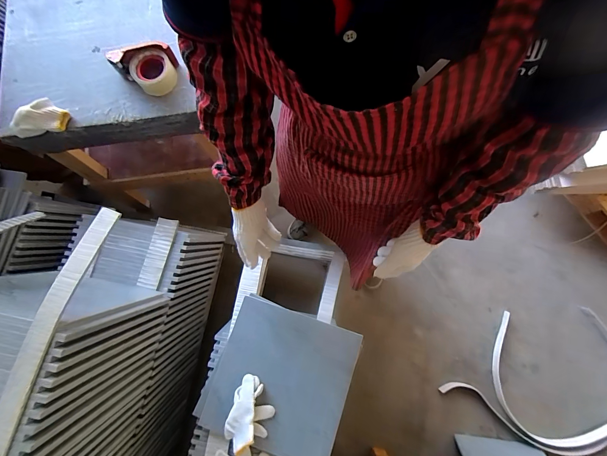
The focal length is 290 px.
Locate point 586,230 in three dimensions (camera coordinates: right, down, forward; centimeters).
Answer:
(117.3, 1.0, 121.8)

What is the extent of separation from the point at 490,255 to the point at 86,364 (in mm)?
1384

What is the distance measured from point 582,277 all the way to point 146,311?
155.2 centimetres

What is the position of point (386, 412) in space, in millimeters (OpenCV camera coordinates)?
(310, 689, 1096)

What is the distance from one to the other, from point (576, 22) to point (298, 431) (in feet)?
2.565

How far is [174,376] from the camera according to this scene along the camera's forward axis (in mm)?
874

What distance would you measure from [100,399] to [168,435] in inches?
18.53

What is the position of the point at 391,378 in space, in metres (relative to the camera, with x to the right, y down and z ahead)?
(0.340, 0.579, 1.132)

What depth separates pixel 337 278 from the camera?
0.804m

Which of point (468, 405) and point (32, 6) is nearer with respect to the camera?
point (32, 6)

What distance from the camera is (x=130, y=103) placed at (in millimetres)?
698

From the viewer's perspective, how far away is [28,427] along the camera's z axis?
0.426 m

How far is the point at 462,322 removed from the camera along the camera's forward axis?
1.160 m

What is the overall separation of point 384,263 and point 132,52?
0.727 meters

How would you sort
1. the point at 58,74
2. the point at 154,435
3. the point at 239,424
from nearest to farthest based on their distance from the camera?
the point at 239,424 → the point at 58,74 → the point at 154,435

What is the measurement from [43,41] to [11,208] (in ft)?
1.438

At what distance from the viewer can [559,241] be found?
4.055 ft

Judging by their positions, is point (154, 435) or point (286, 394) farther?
point (154, 435)

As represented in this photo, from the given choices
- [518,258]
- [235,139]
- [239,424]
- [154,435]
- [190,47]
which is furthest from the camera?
[518,258]

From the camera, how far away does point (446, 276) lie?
1.227m

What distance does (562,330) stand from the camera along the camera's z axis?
115.3 centimetres

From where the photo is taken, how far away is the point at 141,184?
110.0 cm

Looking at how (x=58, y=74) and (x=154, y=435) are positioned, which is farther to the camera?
(x=154, y=435)
